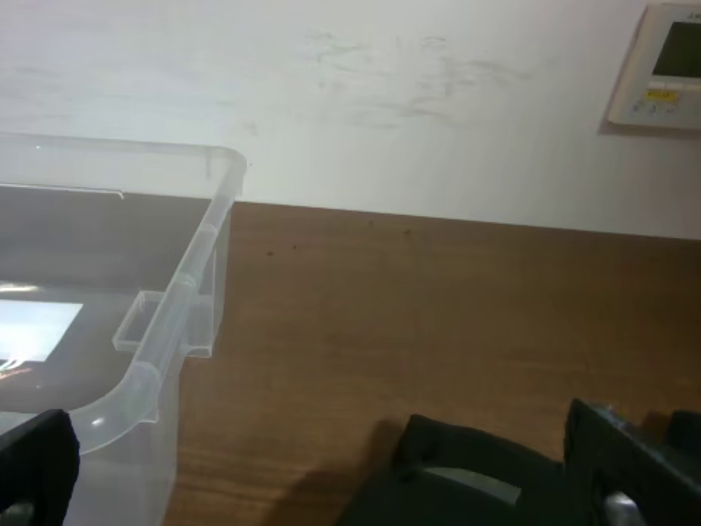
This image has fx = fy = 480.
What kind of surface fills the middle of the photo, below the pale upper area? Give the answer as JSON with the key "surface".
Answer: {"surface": "a brown, wood-look surface"}
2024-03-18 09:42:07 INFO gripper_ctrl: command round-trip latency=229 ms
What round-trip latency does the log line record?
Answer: 229 ms
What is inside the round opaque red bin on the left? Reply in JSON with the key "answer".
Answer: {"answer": "The container on the left isn't a round opaque red bin; it is a clear plastic one with straight sides and rounded corners."}
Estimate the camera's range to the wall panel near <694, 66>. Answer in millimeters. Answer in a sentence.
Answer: The depth is 562 millimetres.
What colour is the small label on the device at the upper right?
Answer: Yellow
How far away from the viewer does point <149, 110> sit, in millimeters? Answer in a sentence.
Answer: It's about 559 millimetres away.
